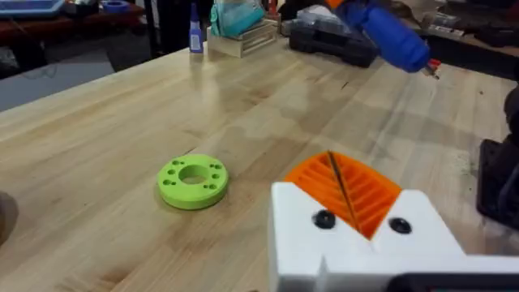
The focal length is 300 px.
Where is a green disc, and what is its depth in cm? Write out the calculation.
Pixel: (193, 175)
Edges: (157, 181), (227, 181)
Apparent size = 227 - 157 = 70 px
Physical size ≈ 8.7 cm
Depth = focal length * physical size / apparent size = 300 * 8.7 / 70 = 37.3 cm
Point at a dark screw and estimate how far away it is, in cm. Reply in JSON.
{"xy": [323, 218], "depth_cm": 11.0}
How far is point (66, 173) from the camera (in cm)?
39.9
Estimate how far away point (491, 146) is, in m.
0.493
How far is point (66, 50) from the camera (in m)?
1.506
